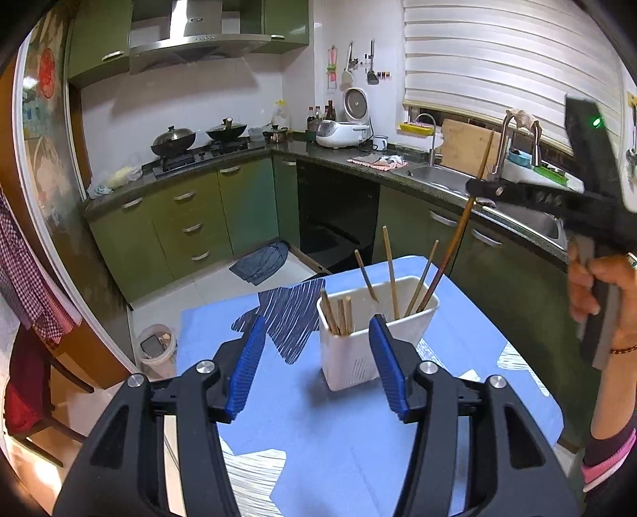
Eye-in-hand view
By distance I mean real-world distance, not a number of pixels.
measured distance the point at <314, 443> to the point at <268, 57>: 242.3 cm
depth difference (the point at <210, 115> farther than the point at <502, 243>): 90.7 cm
deeper of the point at <260, 230> and the point at <314, 443>: the point at <260, 230>
depth reading for the point at <268, 57>: 155.1 cm
the point at <364, 391> distance from viewpoint: 33.3 cm
